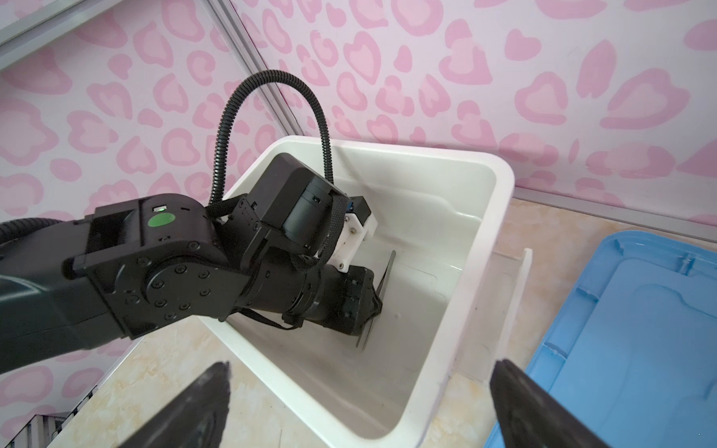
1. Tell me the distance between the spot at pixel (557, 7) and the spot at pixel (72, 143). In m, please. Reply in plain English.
Close to 0.688 m.
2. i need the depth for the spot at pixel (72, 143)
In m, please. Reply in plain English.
0.441 m from the camera.
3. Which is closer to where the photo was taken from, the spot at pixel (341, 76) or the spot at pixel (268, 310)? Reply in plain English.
The spot at pixel (268, 310).
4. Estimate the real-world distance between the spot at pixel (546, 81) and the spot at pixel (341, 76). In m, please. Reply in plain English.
0.325 m or so.
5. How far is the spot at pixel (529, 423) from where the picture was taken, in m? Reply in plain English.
That's 0.073 m.
